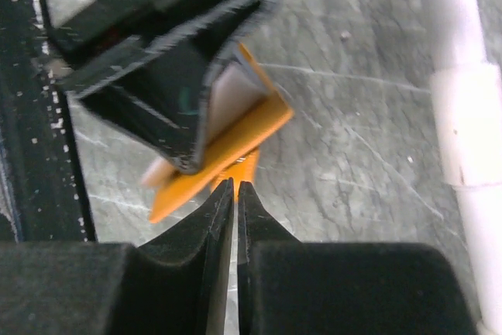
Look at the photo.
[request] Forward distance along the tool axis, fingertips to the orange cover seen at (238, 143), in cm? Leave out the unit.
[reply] 4.0
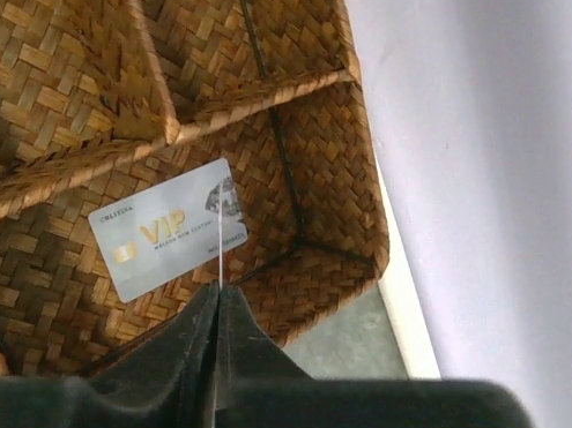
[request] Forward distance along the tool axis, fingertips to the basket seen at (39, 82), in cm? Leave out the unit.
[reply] 11.9
